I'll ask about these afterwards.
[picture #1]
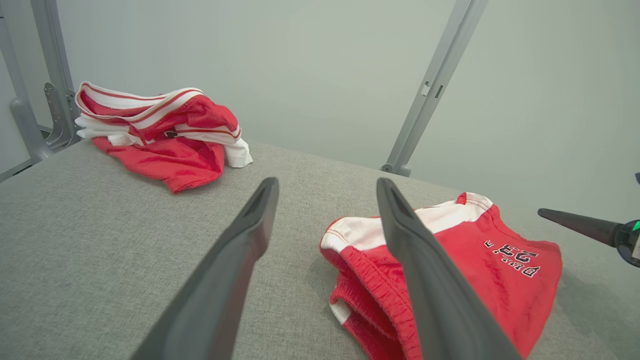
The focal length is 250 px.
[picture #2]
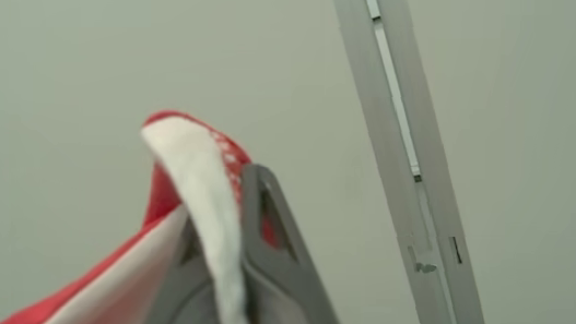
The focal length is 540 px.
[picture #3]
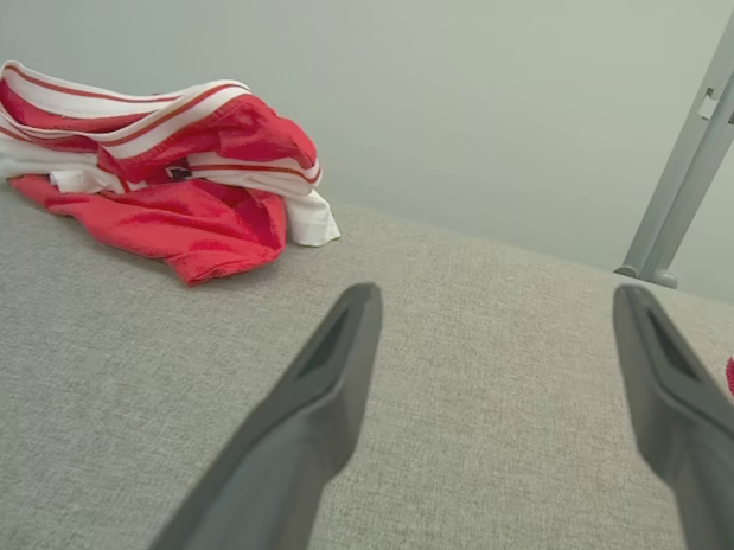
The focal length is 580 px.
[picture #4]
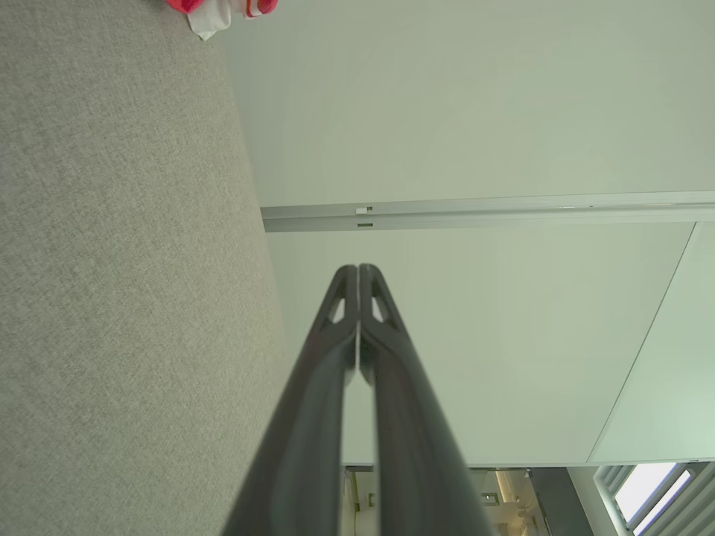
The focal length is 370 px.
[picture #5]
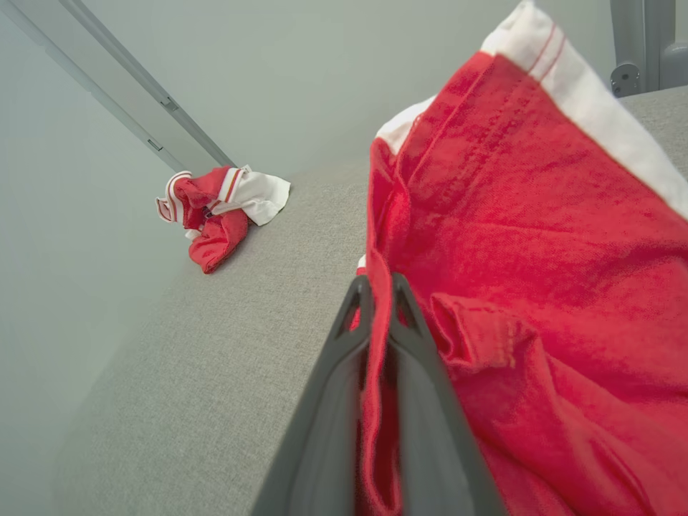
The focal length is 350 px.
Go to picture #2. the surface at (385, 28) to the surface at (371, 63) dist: 4cm.
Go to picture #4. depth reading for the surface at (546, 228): 75cm.
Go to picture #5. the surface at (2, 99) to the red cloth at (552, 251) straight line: 98cm.
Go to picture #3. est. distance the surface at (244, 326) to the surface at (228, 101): 12cm.
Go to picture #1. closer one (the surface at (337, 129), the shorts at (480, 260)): The shorts at (480, 260).
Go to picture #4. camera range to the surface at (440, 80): 61cm.
